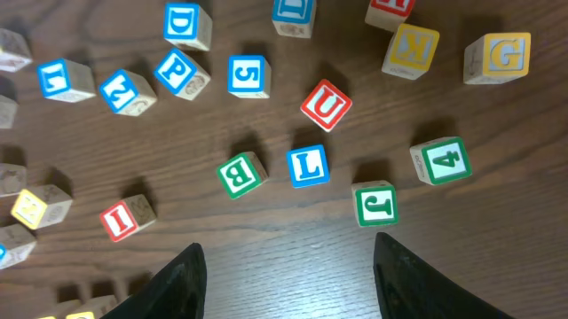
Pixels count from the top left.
### Putting the blue block @ (306, 159) into the spot the cube @ (440, 154) currently occupies means moving it which way in the image, right or left?
Right

### Measuring how far the blue block @ (306, 159) is from the cube @ (440, 154), with the tape's end hooked on the blue block @ (306, 159), which way does the tape run across the photo: left or right?
Right

### If this photo were rotated 90 degrees clockwise, would the green-topped block @ (374, 193) end up nearer the top or bottom?
Bottom

### If this image were spun half a turn, would the gripper appear left of the green-topped block @ (374, 193)?
No

